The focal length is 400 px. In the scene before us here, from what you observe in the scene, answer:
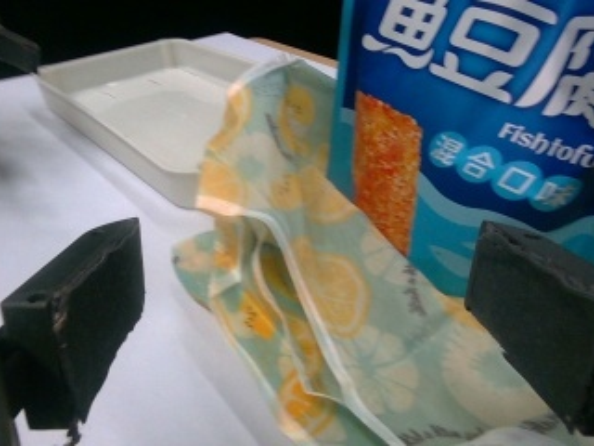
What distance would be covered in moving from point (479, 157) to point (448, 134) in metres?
0.017

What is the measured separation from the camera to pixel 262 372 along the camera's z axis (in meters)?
0.184

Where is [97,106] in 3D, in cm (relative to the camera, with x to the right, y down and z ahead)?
(-23.3, -13.6, 45.2)

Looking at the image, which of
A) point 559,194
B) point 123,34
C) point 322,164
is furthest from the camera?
point 123,34

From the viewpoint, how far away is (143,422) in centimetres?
18.0

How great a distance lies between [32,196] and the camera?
12.49 inches

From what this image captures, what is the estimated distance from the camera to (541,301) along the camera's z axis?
0.077m

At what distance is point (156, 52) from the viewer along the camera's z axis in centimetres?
54.0

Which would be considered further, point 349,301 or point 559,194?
point 349,301

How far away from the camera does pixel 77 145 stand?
0.384 metres

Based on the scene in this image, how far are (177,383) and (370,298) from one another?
0.104 metres

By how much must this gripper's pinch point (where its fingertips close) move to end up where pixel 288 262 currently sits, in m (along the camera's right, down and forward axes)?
(-0.004, 0.011, 0.066)

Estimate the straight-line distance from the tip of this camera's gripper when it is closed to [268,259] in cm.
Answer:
11.8

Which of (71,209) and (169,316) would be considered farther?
(71,209)

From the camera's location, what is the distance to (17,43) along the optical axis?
30.9 centimetres

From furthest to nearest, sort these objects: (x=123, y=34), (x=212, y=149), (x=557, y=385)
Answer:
(x=123, y=34) → (x=212, y=149) → (x=557, y=385)

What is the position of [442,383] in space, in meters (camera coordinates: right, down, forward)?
(0.058, 0.064, 0.165)

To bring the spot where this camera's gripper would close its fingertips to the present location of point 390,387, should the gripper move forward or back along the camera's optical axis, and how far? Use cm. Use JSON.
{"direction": "forward", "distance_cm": 5.2}

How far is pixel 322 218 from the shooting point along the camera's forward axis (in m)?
0.225

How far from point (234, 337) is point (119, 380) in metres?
0.064

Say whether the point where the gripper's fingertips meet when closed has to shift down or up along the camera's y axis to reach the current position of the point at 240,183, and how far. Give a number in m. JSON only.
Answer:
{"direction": "up", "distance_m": 0.026}

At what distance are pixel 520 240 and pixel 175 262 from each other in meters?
0.193

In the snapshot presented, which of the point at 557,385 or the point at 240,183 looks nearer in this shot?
the point at 557,385

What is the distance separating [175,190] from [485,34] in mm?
216

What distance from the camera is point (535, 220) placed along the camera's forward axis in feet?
0.545

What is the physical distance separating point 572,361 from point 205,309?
0.630 ft

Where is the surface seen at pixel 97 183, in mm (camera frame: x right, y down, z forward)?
(-173, -34, 335)
